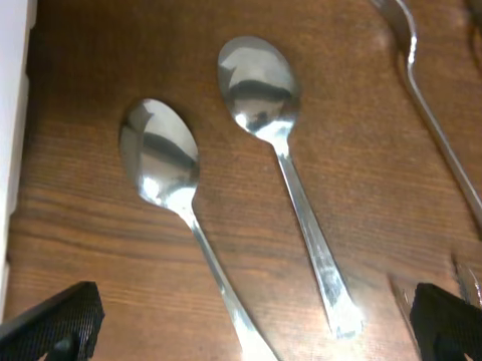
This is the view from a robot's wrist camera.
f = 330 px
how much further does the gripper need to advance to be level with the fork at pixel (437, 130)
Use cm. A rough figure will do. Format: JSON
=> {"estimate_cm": 12}
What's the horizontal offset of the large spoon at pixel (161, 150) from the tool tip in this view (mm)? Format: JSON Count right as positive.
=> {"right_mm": -53}
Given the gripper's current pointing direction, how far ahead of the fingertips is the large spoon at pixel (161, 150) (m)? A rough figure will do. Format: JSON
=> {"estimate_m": 0.10}
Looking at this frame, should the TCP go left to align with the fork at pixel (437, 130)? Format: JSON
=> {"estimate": false}
